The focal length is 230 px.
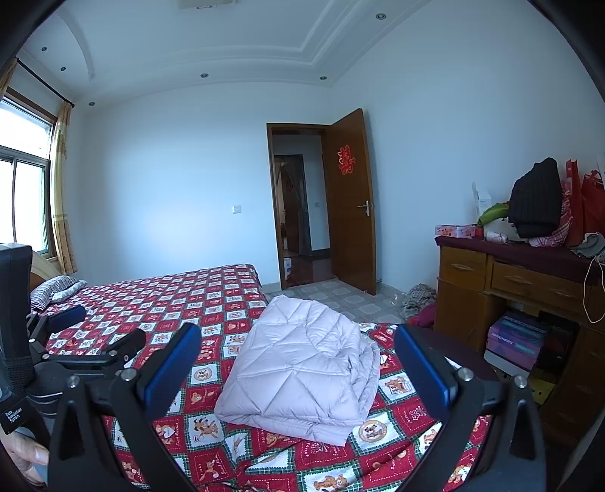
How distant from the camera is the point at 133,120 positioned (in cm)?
192.3

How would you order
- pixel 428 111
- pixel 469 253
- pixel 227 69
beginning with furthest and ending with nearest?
pixel 227 69 > pixel 428 111 > pixel 469 253

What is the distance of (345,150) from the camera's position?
2.38 m

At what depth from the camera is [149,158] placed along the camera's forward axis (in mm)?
2099

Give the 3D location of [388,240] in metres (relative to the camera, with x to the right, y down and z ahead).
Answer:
(0.893, -0.147, 2.149)

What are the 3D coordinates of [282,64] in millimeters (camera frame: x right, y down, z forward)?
(-168, -2230, 2021)

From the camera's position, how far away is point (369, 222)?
222.9cm

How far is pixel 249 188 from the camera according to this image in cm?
254.5

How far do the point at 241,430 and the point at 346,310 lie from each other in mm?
1887

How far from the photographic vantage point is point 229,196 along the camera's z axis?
2490 mm

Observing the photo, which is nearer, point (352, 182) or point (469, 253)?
point (469, 253)

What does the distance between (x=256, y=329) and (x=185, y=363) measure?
0.40 meters

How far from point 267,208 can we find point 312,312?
7.510 feet

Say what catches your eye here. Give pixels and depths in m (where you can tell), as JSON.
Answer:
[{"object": "wooden dresser", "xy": [511, 296]}, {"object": "jacket", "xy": [306, 364], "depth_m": 0.350}, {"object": "open brown door", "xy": [352, 201], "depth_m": 2.454}]

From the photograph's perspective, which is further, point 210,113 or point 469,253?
point 210,113

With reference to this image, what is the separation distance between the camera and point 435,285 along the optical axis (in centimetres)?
161.2

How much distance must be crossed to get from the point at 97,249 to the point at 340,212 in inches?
120.41

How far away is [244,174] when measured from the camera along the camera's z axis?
2.50 meters
